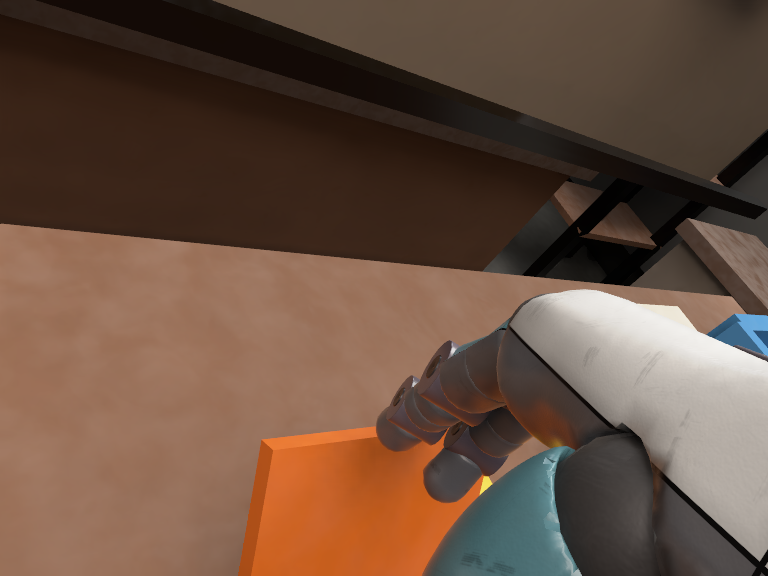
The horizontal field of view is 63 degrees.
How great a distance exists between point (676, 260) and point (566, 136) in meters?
1.422

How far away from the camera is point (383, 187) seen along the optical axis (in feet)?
6.144

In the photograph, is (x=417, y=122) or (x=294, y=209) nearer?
(x=417, y=122)

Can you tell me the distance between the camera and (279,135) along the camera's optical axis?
1564mm

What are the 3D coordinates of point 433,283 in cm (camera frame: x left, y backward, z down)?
(-5.2, -65.6, -0.5)

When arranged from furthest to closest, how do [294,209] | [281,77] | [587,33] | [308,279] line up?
[294,209], [281,77], [587,33], [308,279]

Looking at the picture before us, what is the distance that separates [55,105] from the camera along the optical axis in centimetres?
127.8

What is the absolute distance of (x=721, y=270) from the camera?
1885mm

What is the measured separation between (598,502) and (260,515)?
0.196m

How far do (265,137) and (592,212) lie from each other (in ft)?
4.248

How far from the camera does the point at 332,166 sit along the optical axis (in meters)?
1.721

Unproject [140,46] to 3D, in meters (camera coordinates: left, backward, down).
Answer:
(0.464, -1.198, -0.460)

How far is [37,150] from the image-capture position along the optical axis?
1.341m

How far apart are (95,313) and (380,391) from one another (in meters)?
0.220

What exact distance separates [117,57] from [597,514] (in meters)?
1.380

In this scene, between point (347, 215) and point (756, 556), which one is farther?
point (347, 215)

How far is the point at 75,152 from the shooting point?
138.0cm

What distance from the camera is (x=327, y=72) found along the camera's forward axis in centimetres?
57.5

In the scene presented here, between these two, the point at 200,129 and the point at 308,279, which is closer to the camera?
the point at 308,279

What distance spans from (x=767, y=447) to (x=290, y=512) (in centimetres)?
22.0

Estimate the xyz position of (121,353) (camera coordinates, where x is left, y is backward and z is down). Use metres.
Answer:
(0.169, -0.405, 0.042)

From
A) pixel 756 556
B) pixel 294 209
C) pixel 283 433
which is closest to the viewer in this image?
pixel 756 556

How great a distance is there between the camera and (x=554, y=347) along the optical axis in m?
0.126
